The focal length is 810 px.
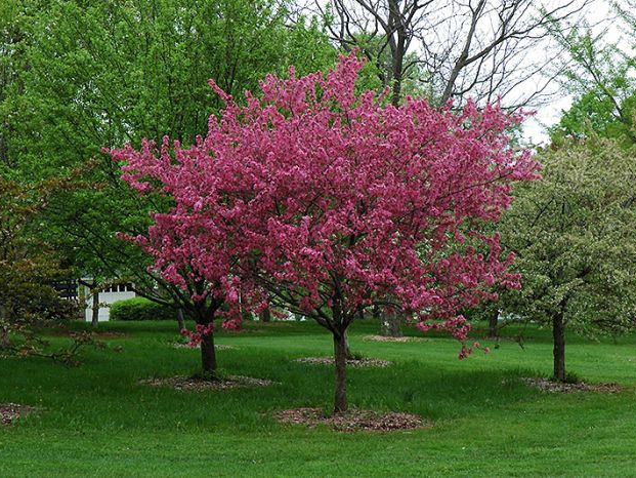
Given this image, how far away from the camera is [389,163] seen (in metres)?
11.7

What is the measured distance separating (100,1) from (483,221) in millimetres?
9627

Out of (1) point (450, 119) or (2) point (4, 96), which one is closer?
(1) point (450, 119)

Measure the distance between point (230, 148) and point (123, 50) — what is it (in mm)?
5244

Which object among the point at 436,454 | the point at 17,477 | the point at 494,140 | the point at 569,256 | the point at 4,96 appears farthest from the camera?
the point at 4,96

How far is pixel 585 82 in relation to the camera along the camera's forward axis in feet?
121

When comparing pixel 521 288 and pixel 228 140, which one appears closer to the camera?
pixel 228 140

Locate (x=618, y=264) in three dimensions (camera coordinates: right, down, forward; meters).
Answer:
(5.68, 0.48, 15.28)

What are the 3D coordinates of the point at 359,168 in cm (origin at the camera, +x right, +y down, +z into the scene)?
(60, -100, 1155)

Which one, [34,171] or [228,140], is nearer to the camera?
[228,140]

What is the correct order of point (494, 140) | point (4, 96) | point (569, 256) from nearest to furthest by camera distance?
point (494, 140), point (569, 256), point (4, 96)

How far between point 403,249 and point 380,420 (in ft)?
8.63

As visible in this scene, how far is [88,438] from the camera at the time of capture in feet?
34.6

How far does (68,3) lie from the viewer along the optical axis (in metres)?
15.9

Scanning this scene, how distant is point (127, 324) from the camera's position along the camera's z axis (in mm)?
34265

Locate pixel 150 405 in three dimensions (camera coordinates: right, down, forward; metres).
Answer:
(-2.70, 2.68, 13.01)

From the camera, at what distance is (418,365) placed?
19324 millimetres

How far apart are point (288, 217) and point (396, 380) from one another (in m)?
6.51

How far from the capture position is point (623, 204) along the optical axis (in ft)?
54.8

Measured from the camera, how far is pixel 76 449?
978 centimetres

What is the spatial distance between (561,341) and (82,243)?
9.79 meters

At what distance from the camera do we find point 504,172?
11.8 meters

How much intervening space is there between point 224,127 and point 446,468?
6305mm
